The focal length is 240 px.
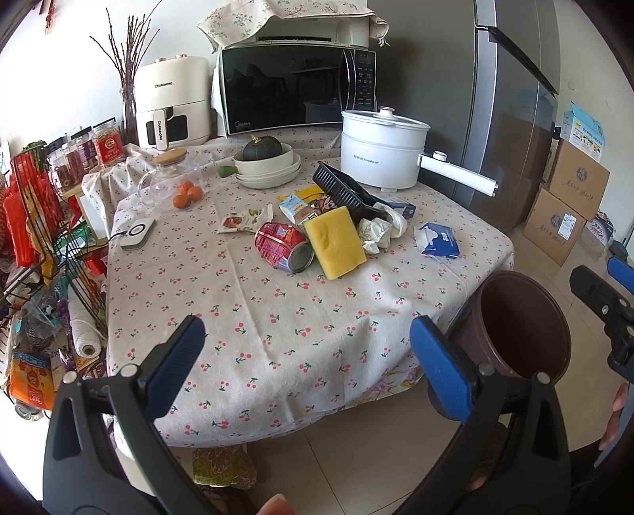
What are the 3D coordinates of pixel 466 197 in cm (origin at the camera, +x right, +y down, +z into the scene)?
(49.0, -15.8, 62.1)

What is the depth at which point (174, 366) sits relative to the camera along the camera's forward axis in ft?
0.253

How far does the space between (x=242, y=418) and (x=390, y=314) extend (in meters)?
0.208

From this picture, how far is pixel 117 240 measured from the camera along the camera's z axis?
42.2cm

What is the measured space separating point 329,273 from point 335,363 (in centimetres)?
12.5

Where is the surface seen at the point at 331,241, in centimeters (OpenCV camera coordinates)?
(3.3, -1.1, 32.7)

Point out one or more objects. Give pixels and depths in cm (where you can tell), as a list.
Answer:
- blue tissue pack (438, 240): 36.8 cm
- yellow sponge (335, 242): 32.7 cm
- squash (262, 149): 54.7 cm
- red can (283, 247): 34.6 cm
- cluttered rack (36, 246)
- white electric pot (382, 153): 51.3 cm

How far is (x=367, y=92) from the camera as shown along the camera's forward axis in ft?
2.024

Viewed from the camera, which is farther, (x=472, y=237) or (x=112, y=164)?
(x=112, y=164)

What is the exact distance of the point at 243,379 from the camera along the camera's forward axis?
0.743 feet

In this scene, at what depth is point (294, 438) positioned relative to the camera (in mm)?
406

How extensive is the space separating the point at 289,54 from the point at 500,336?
0.897m

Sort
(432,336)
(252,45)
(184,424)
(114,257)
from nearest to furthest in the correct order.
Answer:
(432,336) < (184,424) < (114,257) < (252,45)

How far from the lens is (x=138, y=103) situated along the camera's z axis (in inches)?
19.54

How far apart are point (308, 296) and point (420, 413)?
0.426m

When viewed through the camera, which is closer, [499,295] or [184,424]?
[184,424]

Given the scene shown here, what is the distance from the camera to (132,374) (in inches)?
2.38

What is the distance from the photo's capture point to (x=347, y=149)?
1.873 ft
